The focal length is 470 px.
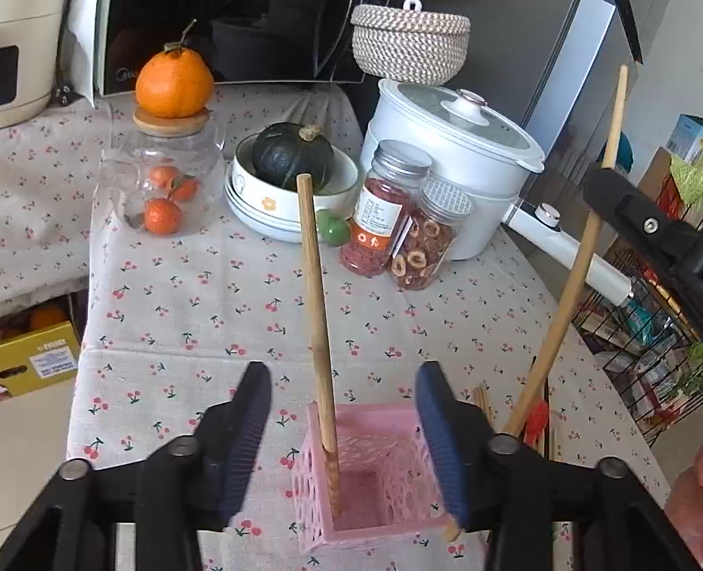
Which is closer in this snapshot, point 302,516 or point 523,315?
point 302,516

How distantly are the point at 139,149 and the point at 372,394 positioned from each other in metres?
0.34

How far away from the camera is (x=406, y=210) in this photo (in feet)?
1.29

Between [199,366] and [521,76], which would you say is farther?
[521,76]

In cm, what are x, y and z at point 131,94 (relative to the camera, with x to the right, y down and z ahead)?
(-30.3, -26.1, 42.0)

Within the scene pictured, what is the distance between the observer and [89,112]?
0.39m

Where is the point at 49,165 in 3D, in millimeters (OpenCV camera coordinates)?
(-406, -158, 382)

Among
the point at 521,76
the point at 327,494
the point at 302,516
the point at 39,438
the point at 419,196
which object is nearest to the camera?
the point at 327,494

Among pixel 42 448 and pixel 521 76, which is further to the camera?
pixel 521 76

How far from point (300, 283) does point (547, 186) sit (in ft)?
2.16

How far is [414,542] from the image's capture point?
0.800 ft

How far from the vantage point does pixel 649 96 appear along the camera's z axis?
1.86 metres

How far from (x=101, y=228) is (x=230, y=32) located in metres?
0.31

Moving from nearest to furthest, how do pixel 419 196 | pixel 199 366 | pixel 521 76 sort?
1. pixel 199 366
2. pixel 419 196
3. pixel 521 76

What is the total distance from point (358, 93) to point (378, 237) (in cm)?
45.4

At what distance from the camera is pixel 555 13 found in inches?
19.18

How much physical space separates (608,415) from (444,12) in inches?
30.26

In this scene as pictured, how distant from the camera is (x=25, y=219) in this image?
377 millimetres

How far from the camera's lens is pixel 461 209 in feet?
1.25

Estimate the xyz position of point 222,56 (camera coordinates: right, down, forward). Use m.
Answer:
(-0.174, -0.309, 0.435)

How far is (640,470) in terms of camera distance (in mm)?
327

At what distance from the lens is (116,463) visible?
0.22 meters

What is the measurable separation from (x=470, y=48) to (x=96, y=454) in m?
0.83
